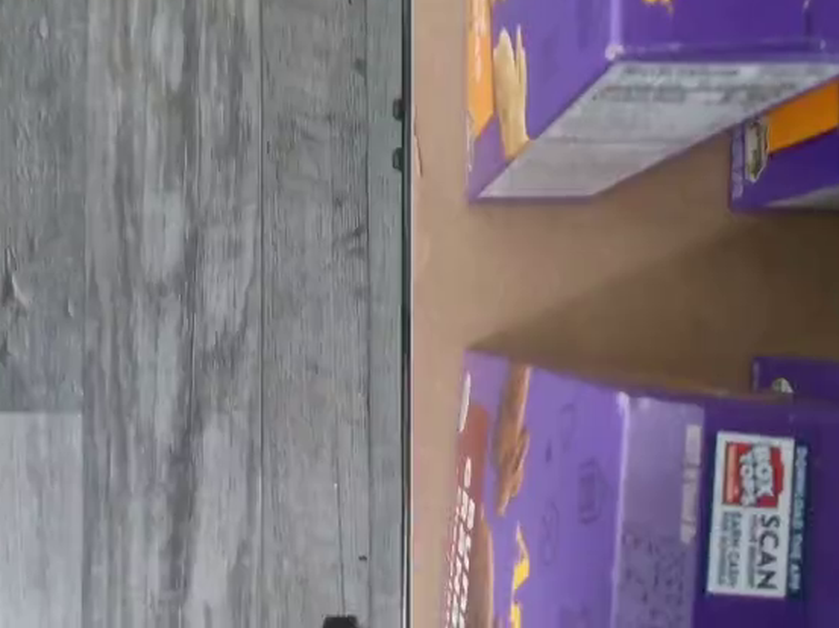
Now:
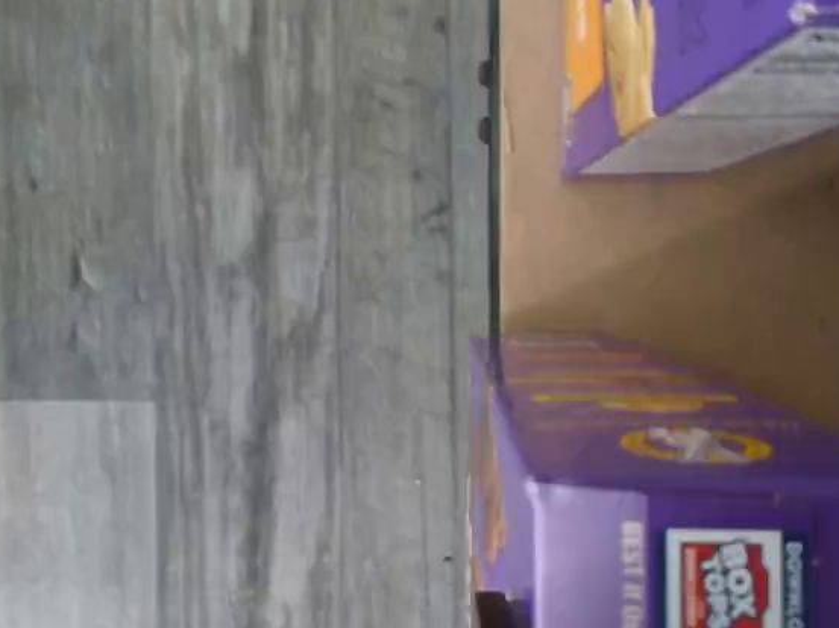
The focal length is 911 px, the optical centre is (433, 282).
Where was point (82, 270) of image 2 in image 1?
[14, 288]
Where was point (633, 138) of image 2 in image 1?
[516, 160]
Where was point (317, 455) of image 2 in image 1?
[240, 462]
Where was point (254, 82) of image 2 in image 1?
[184, 114]
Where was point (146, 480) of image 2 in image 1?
[73, 487]
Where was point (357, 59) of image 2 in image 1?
[281, 95]
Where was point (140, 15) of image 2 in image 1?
[77, 50]
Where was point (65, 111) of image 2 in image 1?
[3, 137]
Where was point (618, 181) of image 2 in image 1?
[514, 205]
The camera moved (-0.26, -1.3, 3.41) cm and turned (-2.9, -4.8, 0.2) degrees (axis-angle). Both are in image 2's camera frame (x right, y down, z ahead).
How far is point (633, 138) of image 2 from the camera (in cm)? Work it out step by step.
Same point in image 1: (516, 160)
Lens distortion: small
With the camera's turn undone = (516, 160) rotated by (2.9, 4.8, -0.2) degrees = (594, 111)
Parallax in x = 594 − 633 = -39 px
Pixels from centre = 594 − 433 = 161 px
Depth = (focal length × move right − pixels from centre × move ahead) ÷ parallax = (911 × (-0.26) − 161 × 3.41) ÷ (-39) = (-236.86 − 549.01) ÷ (-39) = -785.87 ÷ (-39) = 20.2 cm
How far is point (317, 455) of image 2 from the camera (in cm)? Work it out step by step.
Same point in image 1: (240, 462)
Lens distortion: small
With the camera's turn undone = (240, 462) rotated by (2.9, 4.8, -0.2) degrees = (320, 413)
Parallax in y = 413 − 455 = -42 px
Pixels from centre = 413 − 282 = 131 px
Depth = (focal length × move down − pixels from centre × move ahead) ÷ parallax = (911 × (-1.3) − 131 × 3.41) ÷ (-42) = (-1184.3 − 446.71) ÷ (-42) = -1631.01 ÷ (-42) = 38.8 cm
